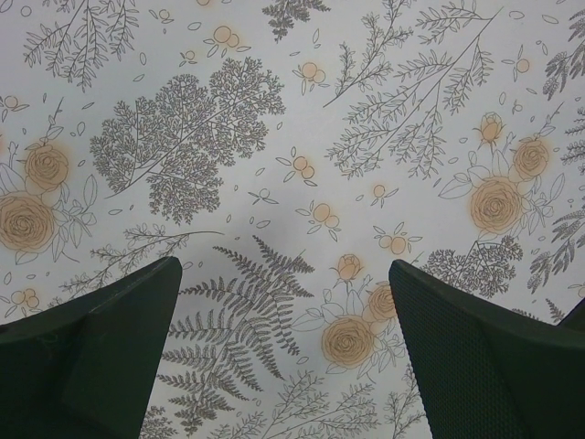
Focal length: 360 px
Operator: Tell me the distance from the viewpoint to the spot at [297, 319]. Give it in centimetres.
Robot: Maybe 25.8 cm.
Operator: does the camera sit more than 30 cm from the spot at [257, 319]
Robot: No
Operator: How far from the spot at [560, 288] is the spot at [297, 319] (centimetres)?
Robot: Straight line: 20.5 cm.
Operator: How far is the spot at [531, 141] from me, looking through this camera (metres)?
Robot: Looks like 0.254 m.
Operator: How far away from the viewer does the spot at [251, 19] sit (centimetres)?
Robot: Its depth is about 22.7 cm.
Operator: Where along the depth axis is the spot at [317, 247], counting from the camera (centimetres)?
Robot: Looks like 25.2 cm.
